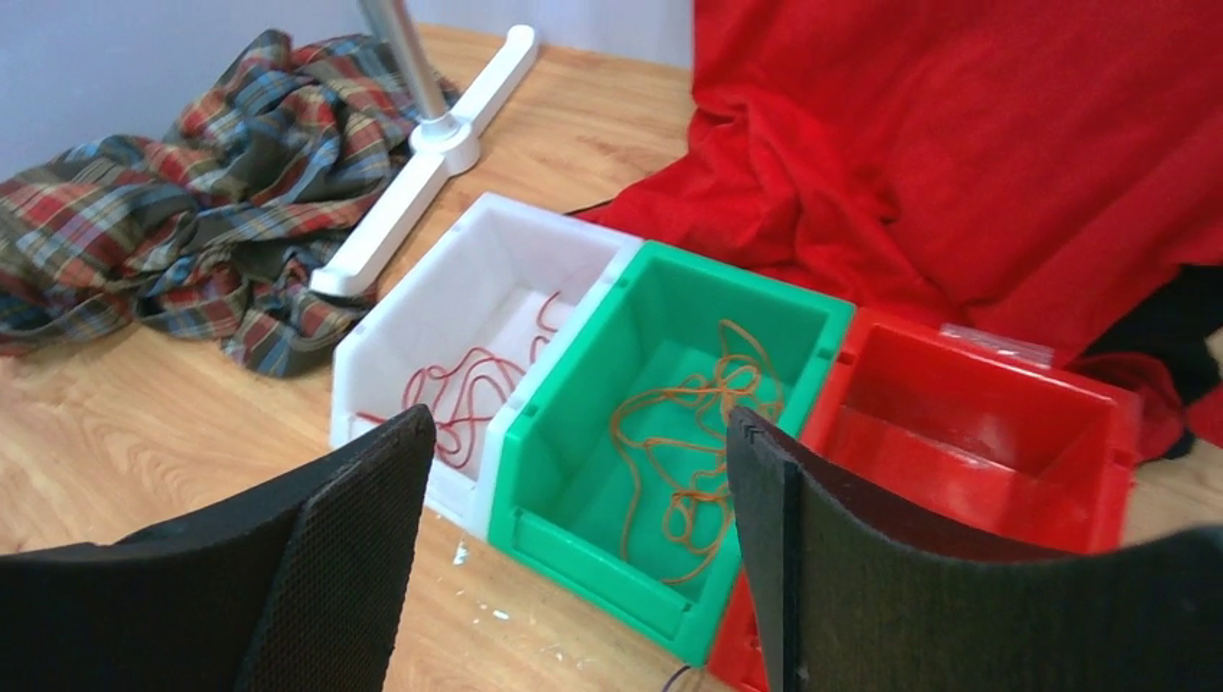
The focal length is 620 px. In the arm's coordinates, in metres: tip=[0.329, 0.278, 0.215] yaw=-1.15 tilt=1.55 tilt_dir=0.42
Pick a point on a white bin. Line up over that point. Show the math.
White bin: pixel (519, 260)
Spot straight below the gripper: (646, 615)
Error right in the picture ≈ -0.078 m
Error up in the picture ≈ 0.237 m
Picture right, in the arm's axes = (cos(yaw), sin(yaw)) = (cos(-1.15), sin(-1.15)) = (0.408, -0.913)
Picture up, in the arm's axes = (-sin(yaw), cos(yaw)) = (0.913, 0.408)
Move = error right × picture right + error up × picture up = -0.078 × (0.408, -0.913) + 0.237 × (0.913, 0.408) = (0.185, 0.168) m
Target = tip + move = (0.329, 0.278) + (0.185, 0.168) = (0.514, 0.446) m
Length of the move = √(0.185² + 0.168²) = 0.250 m
Lined up before the move (within 0.02 m)? 0.250 ≥ 0.02, so no
